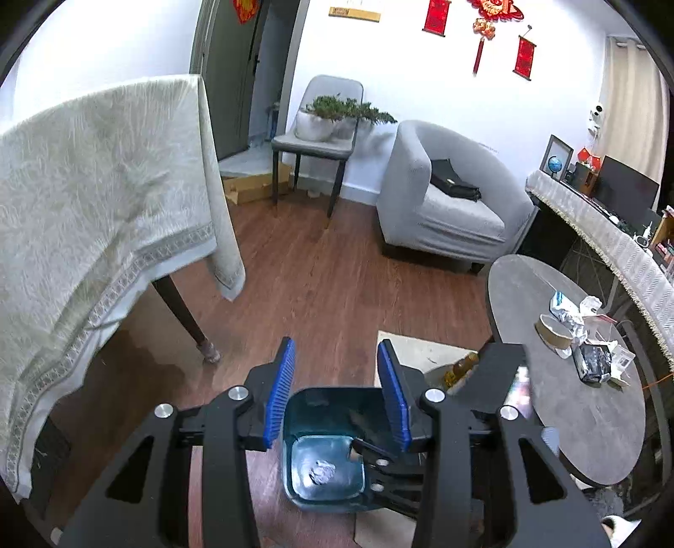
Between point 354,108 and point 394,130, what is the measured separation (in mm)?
355

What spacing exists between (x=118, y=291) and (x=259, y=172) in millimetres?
1939

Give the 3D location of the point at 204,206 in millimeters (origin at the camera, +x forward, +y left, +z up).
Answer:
(350, 201, 112)

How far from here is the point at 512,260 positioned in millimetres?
408

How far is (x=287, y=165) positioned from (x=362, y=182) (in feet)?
1.723

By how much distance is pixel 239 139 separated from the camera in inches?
90.26

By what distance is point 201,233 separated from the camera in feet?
1.186

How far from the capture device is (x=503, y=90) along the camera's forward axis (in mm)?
1042

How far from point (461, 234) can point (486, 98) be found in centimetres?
99.4

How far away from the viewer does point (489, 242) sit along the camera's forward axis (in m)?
1.114

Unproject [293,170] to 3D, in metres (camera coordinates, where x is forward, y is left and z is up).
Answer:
(1.632, 0.279, 0.736)

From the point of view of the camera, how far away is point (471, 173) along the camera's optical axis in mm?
1267

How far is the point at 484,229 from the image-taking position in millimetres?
1074

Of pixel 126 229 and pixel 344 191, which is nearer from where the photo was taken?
pixel 126 229

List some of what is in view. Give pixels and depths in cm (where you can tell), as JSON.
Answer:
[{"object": "paper cup", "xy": [554, 330], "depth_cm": 25.9}, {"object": "round grey table", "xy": [576, 414]}, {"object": "dark packet", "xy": [594, 363]}]

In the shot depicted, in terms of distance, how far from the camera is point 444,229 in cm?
108.2

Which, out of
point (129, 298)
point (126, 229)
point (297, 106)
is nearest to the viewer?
point (126, 229)
